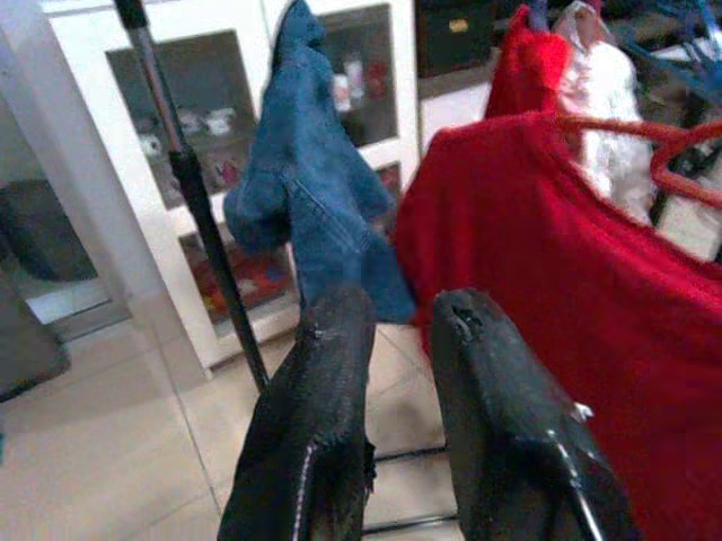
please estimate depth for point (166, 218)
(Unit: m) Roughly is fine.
0.96m or so.
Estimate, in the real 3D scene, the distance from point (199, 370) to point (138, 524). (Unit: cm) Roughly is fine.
Best guess: 40cm.
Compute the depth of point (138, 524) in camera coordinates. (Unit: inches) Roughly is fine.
It's 35in away.
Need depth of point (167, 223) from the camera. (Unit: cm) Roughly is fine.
Roughly 97cm from the viewpoint.
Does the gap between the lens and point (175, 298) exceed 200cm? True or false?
false
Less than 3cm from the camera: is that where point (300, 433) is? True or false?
false
